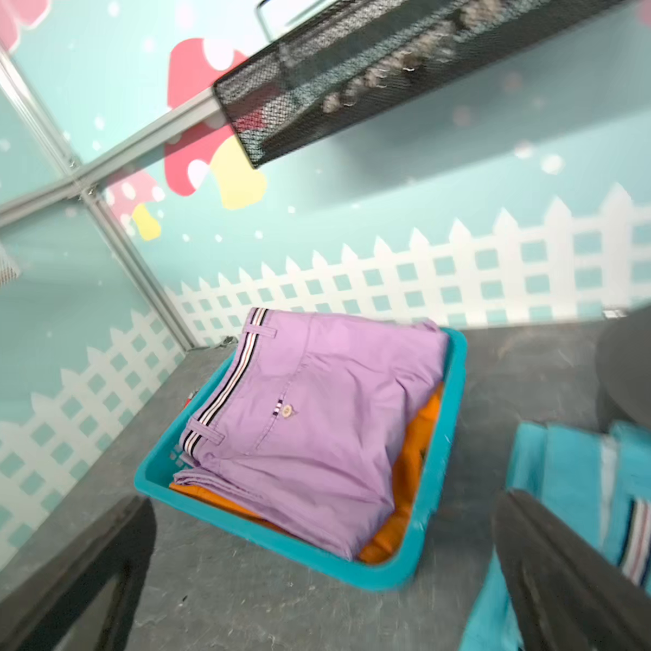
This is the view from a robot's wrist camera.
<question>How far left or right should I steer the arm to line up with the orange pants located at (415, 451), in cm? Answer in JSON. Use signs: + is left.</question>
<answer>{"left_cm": -8.7}</answer>
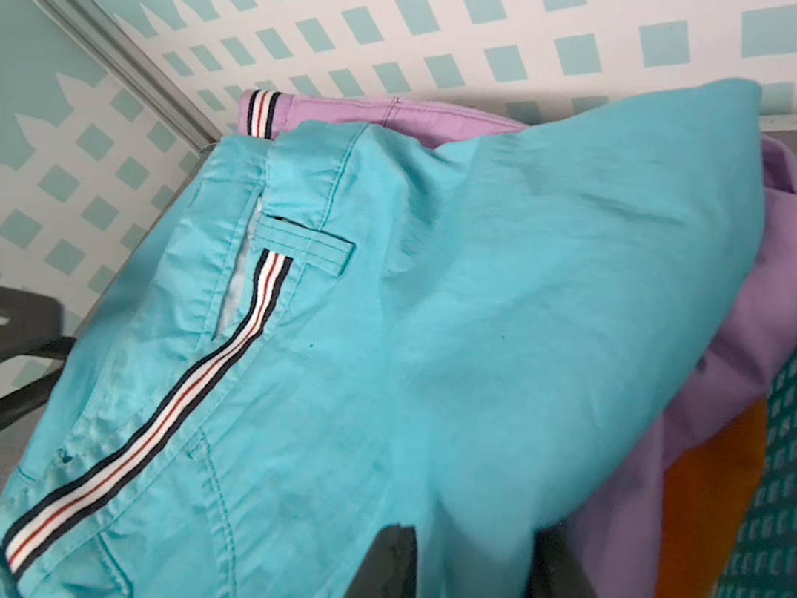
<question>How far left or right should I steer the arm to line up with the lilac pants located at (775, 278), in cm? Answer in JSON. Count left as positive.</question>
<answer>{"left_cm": -9.1}</answer>
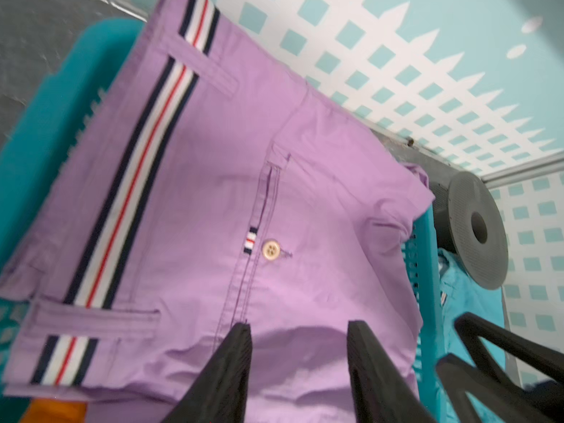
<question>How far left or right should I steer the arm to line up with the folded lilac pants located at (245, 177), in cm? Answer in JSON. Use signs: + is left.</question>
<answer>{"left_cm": 3.8}</answer>
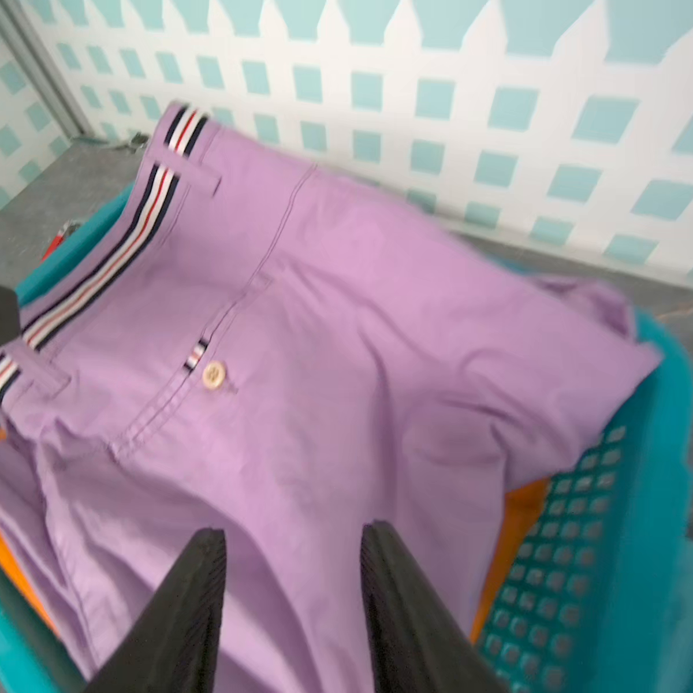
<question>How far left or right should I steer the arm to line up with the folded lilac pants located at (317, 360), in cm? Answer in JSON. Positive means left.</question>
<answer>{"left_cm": -1.1}</answer>
